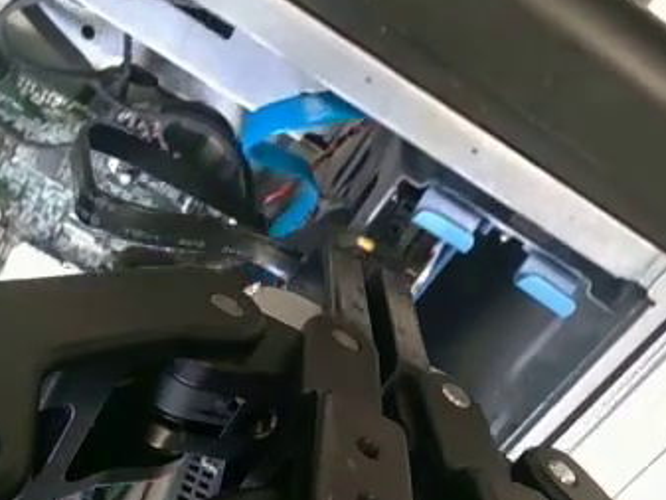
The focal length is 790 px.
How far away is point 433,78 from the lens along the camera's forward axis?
170 millimetres

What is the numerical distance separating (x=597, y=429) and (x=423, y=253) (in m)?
0.242

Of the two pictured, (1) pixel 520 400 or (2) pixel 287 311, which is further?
(1) pixel 520 400

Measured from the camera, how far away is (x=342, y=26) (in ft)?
0.551

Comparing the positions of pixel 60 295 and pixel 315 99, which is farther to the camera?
pixel 315 99

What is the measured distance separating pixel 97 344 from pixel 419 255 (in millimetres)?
128

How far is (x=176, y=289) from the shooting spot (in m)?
0.115

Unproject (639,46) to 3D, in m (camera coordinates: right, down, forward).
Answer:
(0.064, -0.042, 0.169)

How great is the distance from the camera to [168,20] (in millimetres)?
240

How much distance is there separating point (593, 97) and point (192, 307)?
102mm

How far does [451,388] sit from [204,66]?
0.151 metres

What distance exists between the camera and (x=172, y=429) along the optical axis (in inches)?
4.29

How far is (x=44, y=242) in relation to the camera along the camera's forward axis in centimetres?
36.2

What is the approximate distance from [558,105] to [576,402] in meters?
0.082

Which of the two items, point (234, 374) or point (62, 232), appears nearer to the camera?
point (234, 374)

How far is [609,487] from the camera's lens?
1.357 feet

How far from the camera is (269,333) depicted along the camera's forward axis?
0.124 m

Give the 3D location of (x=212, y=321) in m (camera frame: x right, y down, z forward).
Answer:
(-0.018, 0.010, 0.114)

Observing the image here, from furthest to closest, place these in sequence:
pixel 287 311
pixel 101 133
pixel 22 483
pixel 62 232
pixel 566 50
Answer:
pixel 62 232
pixel 101 133
pixel 566 50
pixel 287 311
pixel 22 483

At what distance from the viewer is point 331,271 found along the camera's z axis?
156 millimetres

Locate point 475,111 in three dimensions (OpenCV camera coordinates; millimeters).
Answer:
(31, -29, 172)

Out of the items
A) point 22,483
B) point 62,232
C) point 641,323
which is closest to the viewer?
point 22,483
